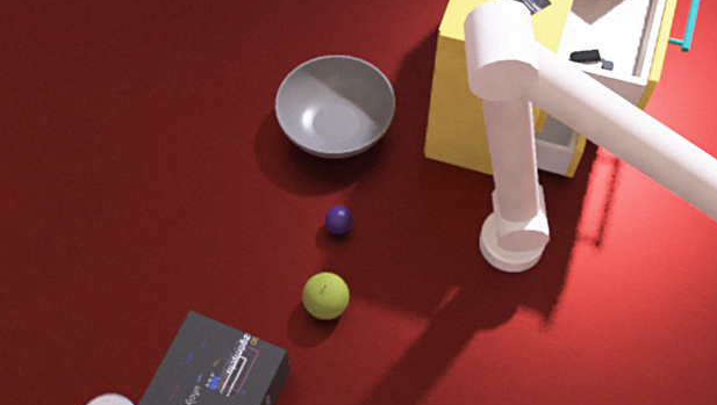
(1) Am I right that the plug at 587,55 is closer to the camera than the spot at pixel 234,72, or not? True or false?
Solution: true
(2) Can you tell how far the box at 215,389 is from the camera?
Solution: 3.8 ft
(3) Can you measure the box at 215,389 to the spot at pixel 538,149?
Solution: 2.0 ft
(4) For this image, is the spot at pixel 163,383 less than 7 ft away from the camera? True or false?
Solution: true
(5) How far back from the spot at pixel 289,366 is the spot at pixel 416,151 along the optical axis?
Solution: 0.6 ft
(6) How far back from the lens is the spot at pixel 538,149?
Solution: 4.4 ft
